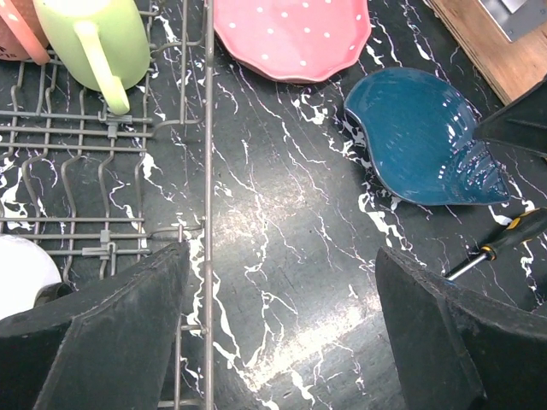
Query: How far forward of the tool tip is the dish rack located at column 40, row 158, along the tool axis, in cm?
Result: 17.1 centimetres
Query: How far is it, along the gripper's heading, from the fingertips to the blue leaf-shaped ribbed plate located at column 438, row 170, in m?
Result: 0.224 metres
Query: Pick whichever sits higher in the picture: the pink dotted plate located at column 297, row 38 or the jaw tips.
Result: The pink dotted plate located at column 297, row 38
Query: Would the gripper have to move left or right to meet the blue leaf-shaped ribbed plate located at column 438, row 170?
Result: Right
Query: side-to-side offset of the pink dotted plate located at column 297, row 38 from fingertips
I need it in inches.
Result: 0.6 inches right
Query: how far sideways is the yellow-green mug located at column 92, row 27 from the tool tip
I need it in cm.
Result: 14.4 centimetres left
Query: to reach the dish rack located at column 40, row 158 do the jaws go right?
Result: No
